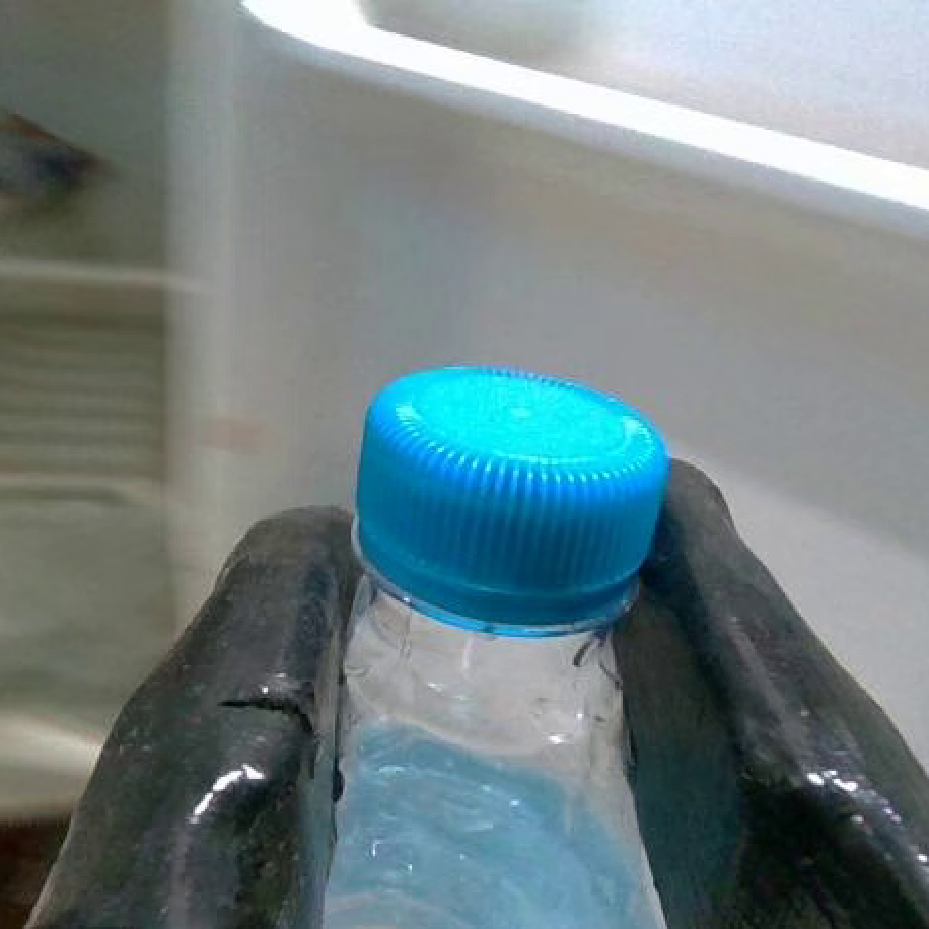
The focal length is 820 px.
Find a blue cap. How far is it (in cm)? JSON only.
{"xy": [512, 489], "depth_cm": 6.7}
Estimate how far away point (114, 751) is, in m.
0.06
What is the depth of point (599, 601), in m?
0.07
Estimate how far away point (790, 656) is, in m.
0.06
